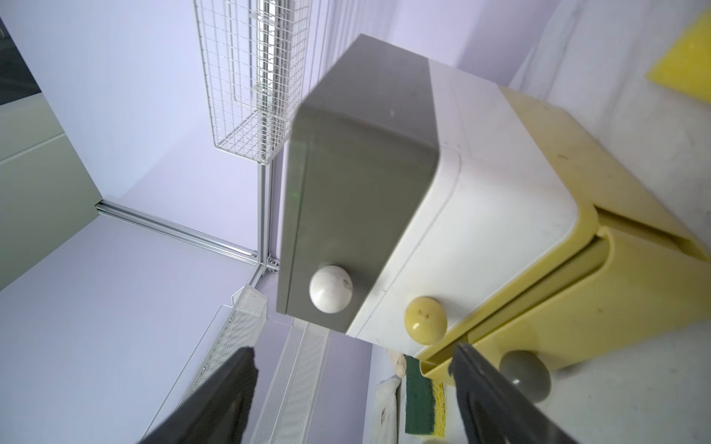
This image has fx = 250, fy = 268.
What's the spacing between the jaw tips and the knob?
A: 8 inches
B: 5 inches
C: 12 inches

B

